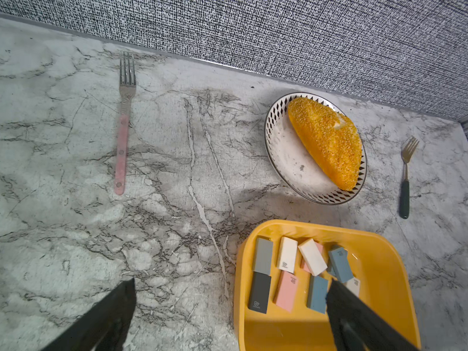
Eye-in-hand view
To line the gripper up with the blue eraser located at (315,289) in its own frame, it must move 0.7 centimetres up.
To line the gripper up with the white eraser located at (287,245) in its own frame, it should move 8.9 centimetres right and 12.3 centimetres down.
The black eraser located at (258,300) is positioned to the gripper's right.
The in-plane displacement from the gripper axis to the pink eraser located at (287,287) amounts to 8.5 centimetres right and 16.1 centimetres down.
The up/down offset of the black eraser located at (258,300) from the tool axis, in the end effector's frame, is 16.0 centimetres down.
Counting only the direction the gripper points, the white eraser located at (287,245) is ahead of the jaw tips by 15.3 centimetres.
